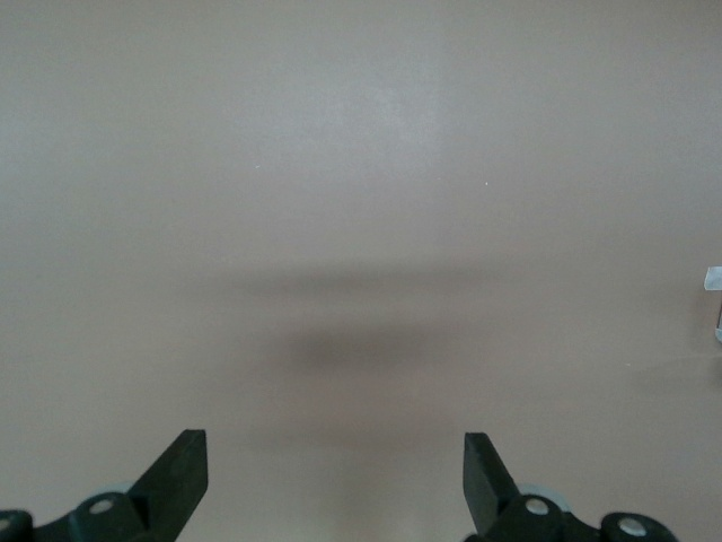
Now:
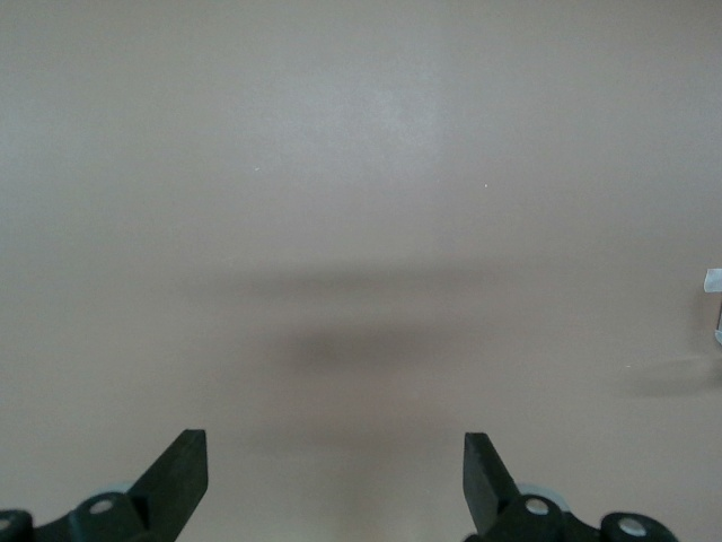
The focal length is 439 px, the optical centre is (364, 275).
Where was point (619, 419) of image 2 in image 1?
[620, 418]
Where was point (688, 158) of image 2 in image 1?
[689, 157]
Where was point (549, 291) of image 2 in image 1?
[550, 290]
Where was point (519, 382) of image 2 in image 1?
[520, 380]
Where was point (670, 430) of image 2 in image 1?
[671, 429]
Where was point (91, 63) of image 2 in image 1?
[91, 61]
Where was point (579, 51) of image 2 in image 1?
[580, 49]
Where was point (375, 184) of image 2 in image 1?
[375, 182]
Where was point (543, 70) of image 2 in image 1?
[543, 68]
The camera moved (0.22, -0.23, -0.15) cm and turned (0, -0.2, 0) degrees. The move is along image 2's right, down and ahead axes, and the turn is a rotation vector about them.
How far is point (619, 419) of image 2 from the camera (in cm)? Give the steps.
In image 1: (620, 418)
Lens distortion: small
Corrected for the turn = (620, 418) rotated by (0, 0.2, 0) degrees = (622, 418)
Shift in x = 622 - 619 = 3 px, too small to triangulate
Estimated depth ≈ 59.1 cm
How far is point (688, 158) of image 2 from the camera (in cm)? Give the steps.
In image 1: (689, 157)
Lens distortion: small
Corrected for the turn = (689, 157) rotated by (0, 0.2, 0) degrees = (691, 157)
Shift in x = 691 - 688 = 3 px, too small to triangulate
Estimated depth ≈ 52.3 cm
